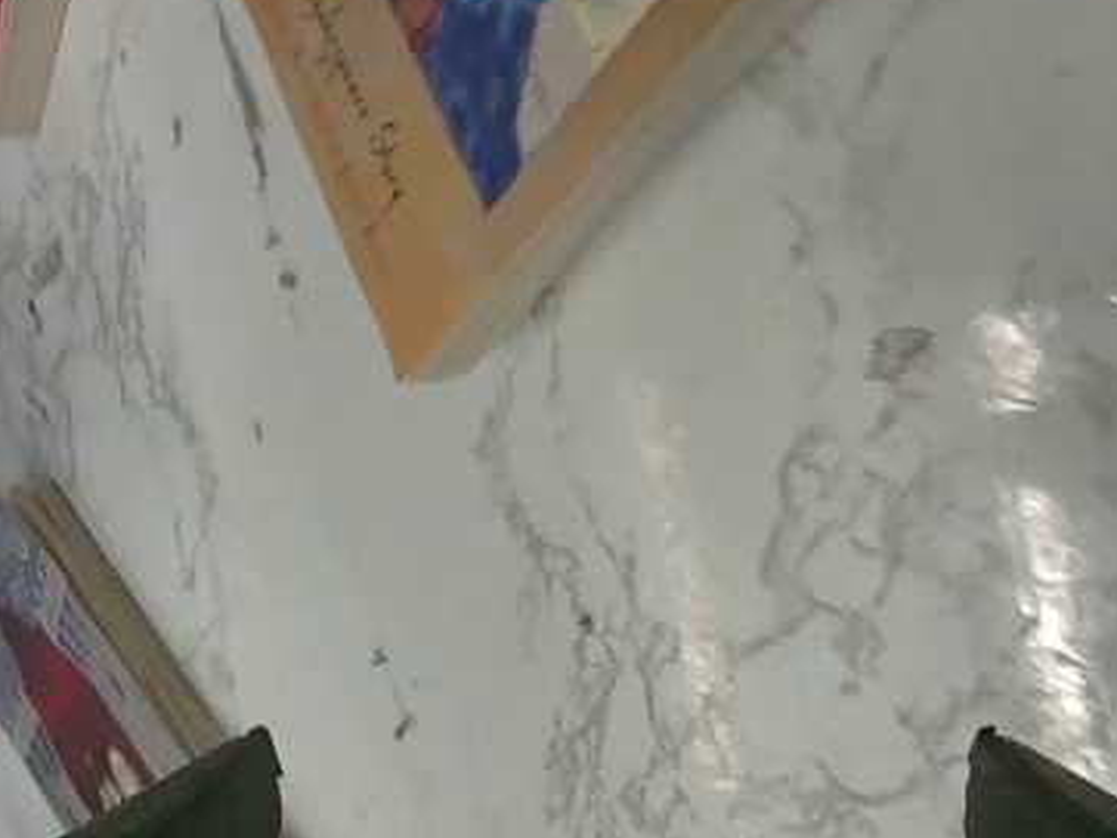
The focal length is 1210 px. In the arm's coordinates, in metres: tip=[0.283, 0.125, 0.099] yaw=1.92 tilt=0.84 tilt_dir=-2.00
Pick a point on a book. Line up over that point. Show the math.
Book: at (493, 32)
Going straight down, the gripper lands at: (929, 597)
Gap right in the picture ≈ -0.081 m
Gap up in the picture ≈ 0.096 m
Picture right, in the arm's axes = (cos(yaw), sin(yaw)) = (cos(1.92), sin(1.92)) = (-0.342, 0.940)
Picture up, in the arm's axes = (-sin(yaw), cos(yaw)) = (-0.940, -0.342)
Move = gap right × picture right + gap up × picture up = -0.081 × (-0.342, 0.940) + 0.096 × (-0.940, -0.342) = (-0.063, -0.109) m
Target = tip + move = (0.283, 0.125) + (-0.063, -0.109) = (0.220, 0.016) m
Length of the move = √((-0.063)² + (-0.109)²) = 0.126 m
Lined up before moving (within 0.02 m)? 0.126 ≥ 0.02, so no
